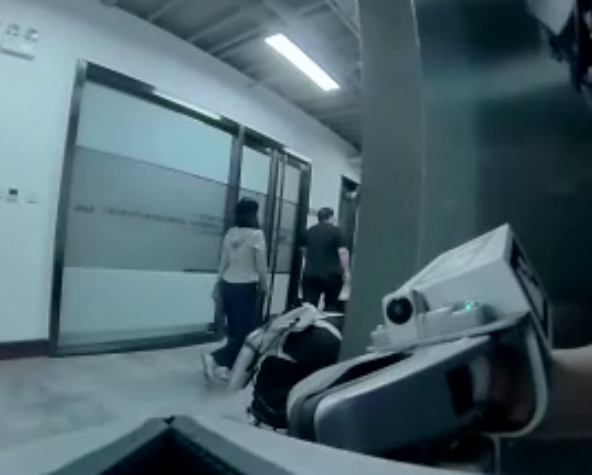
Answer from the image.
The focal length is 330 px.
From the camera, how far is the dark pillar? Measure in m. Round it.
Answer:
0.8
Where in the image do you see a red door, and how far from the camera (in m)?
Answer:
can't see any red door
